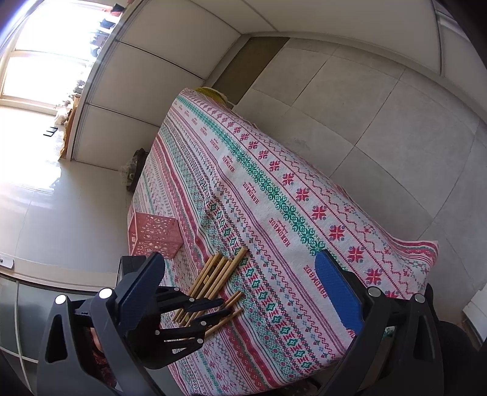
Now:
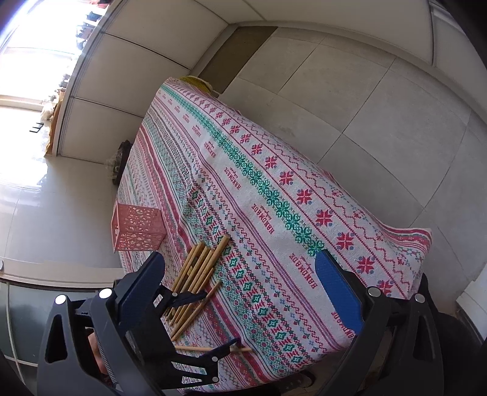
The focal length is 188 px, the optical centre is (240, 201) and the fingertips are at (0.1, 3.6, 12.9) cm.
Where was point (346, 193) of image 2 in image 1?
[358, 209]
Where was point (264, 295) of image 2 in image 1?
[278, 304]
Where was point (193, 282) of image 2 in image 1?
[209, 289]
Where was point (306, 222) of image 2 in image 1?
[320, 236]
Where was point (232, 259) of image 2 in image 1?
[248, 269]
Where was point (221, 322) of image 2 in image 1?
[234, 328]
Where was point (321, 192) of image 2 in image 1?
[334, 208]
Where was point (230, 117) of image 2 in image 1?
[248, 133]
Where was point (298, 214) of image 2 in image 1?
[313, 229]
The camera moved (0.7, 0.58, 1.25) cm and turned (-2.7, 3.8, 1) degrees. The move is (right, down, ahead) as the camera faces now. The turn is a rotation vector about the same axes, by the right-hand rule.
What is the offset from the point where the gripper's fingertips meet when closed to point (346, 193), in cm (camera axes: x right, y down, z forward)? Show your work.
In image 1: (358, 209)
Lens distortion: too large to triangulate
Depth by eye ~ 16.5 cm
Right of the camera ~ 10.6 cm
Down from the camera ~ -0.8 cm
Offset = (right, down, depth) - fingertips = (10.6, -0.8, 16.5) - (0.1, 3.6, 12.9) = (10.5, -4.4, 3.6) cm
Would the fingertips close on that exact spot? no
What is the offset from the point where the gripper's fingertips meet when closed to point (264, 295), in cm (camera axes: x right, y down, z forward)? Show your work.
In image 1: (278, 304)
Lens distortion: too large to triangulate
Depth by eye ~ 18.8 cm
Right of the camera ~ 2.7 cm
Down from the camera ~ 10.3 cm
Offset = (right, down, depth) - fingertips = (2.7, 10.3, 18.8) - (0.1, 3.6, 12.9) = (2.6, 6.7, 5.9) cm
Would the fingertips close on that exact spot? no
